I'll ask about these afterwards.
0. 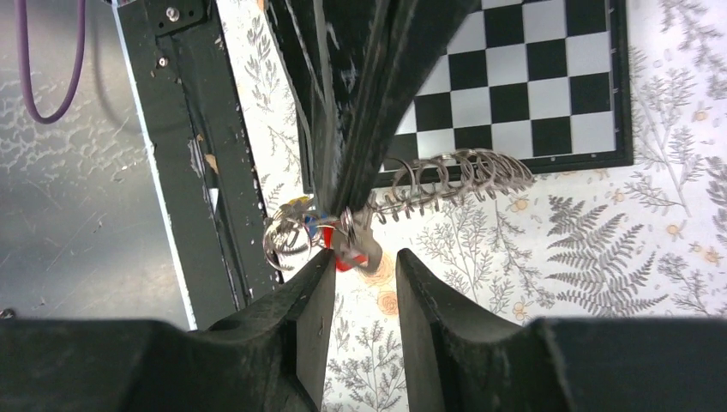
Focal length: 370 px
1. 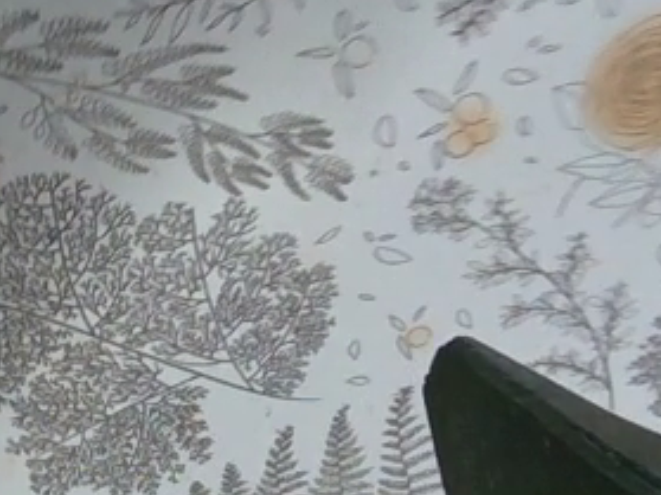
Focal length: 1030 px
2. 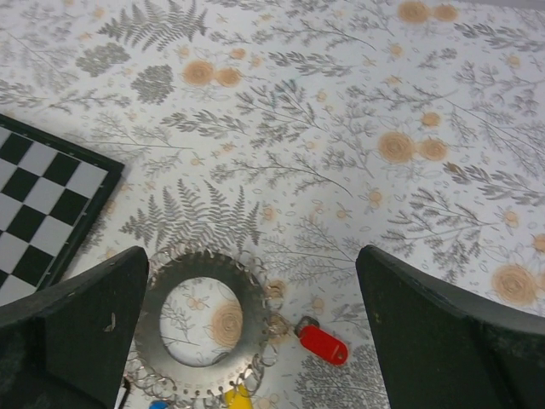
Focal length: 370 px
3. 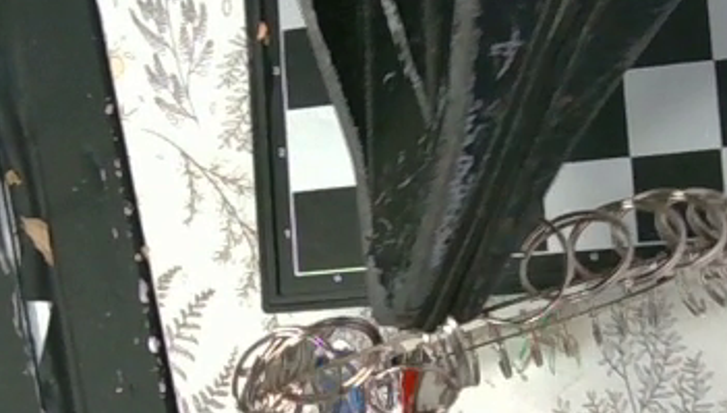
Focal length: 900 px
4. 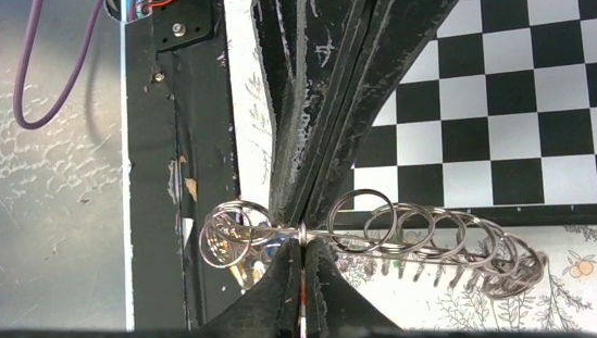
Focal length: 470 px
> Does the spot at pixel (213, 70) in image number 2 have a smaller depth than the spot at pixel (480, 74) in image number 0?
no
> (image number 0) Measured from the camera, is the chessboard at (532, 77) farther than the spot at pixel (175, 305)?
no
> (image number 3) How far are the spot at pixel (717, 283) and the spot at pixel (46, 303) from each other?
304mm
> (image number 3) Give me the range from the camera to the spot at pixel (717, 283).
364mm
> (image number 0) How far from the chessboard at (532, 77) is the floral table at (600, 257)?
188mm
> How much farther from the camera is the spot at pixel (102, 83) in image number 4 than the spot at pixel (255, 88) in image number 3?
135mm
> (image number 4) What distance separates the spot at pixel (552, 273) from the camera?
342mm
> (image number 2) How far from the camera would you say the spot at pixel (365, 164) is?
419mm
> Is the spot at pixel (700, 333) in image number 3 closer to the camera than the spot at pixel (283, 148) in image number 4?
no
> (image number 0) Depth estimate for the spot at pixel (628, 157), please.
333mm
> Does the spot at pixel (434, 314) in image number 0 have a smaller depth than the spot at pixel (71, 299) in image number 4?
yes
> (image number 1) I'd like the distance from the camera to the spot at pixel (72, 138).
234mm
